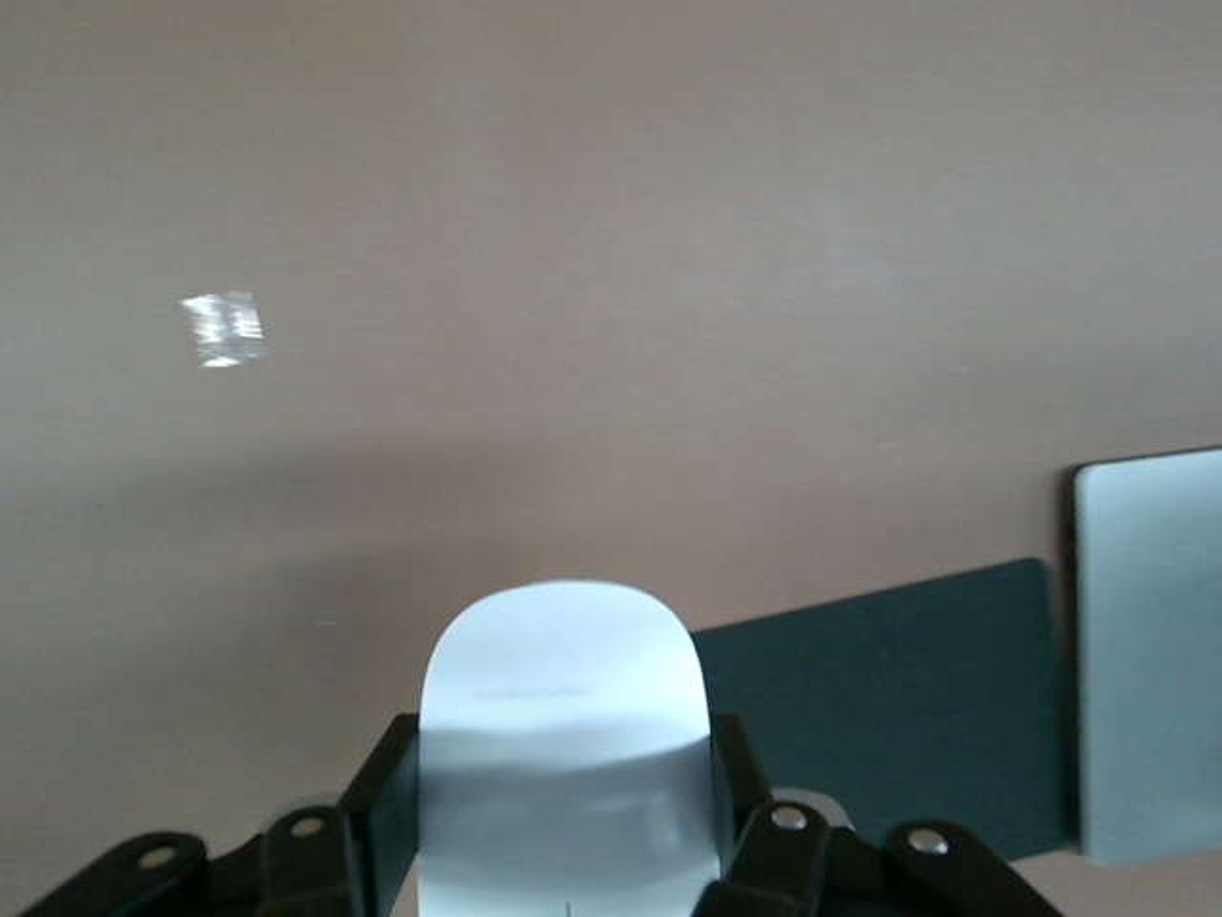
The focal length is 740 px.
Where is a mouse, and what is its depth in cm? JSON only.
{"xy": [554, 726], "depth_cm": 14.0}
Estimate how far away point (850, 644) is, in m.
0.362
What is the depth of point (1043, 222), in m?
0.343
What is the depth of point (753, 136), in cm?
32.6
